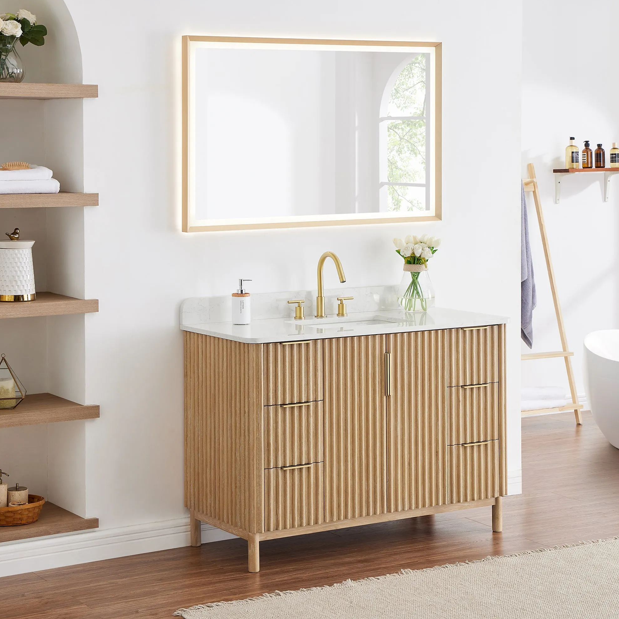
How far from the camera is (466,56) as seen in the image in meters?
4.10

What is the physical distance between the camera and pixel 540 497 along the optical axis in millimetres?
4251

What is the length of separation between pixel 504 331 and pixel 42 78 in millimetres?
1983

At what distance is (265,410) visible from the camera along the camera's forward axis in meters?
3.26

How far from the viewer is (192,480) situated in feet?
11.9

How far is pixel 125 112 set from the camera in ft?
11.4

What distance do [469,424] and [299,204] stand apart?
107 centimetres

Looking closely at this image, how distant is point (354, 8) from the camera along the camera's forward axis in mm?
3855

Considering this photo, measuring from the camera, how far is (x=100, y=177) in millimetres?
3462

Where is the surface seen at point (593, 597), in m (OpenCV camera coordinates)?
(0.90, 0.91, 3.09)

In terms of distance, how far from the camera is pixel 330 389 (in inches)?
133

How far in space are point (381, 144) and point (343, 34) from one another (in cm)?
46

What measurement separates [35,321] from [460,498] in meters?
1.74

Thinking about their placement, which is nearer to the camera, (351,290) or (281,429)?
(281,429)

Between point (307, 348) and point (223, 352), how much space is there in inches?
11.8

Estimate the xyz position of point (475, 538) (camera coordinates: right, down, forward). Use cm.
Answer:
(63, 87, 373)

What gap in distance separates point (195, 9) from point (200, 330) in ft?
3.85

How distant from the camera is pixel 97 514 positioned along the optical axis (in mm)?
3547

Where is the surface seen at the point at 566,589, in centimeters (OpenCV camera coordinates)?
(83, 90, 316)
